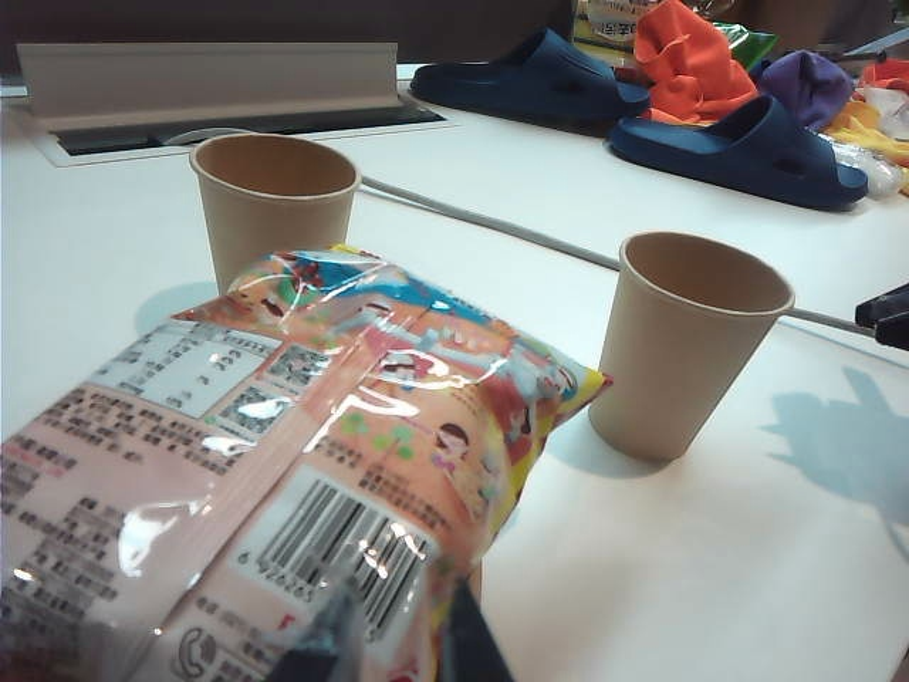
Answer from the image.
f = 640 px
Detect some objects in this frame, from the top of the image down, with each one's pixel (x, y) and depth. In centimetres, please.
1. green plastic package: [749, 47]; 85.8 cm
2. orange cloth: [695, 74]; 81.5 cm
3. dark blue slipper: [546, 80]; 73.0 cm
4. purple cloth: [810, 85]; 85.9 cm
5. yellow cloth: [857, 124]; 87.0 cm
6. dark blue slipper: [760, 149]; 66.9 cm
7. clear plastic bag: [885, 178]; 74.0 cm
8. brown paper cup: [262, 193]; 26.8 cm
9. brown paper cup: [689, 313]; 25.8 cm

